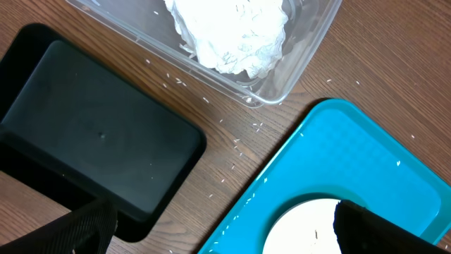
I need to know whether the tray at (x=340, y=161) is less than 28 inches from the hand's fingertips.
[A] Yes [B] No

A

